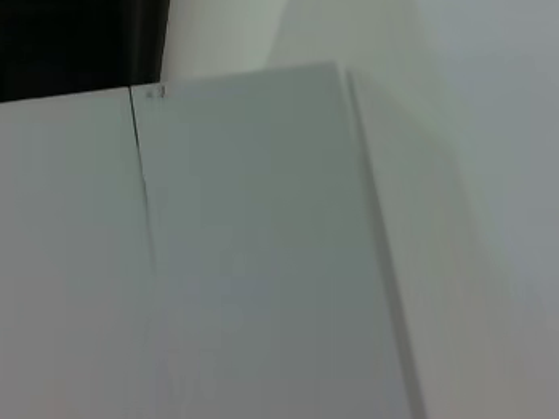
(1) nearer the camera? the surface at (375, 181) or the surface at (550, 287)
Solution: The surface at (550, 287) is closer.
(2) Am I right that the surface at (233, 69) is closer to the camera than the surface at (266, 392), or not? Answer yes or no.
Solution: no
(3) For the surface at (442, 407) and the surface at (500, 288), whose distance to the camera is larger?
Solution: The surface at (442, 407) lies farther out.
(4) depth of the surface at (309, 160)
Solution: The camera is 1.58 meters from the surface at (309, 160).
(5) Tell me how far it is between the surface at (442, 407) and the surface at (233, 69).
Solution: Straight line: 1.14 meters.
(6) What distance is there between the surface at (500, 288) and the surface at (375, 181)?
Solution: That's roughly 0.42 meters.
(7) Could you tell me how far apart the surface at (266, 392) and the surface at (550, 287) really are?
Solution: Close to 0.58 meters.
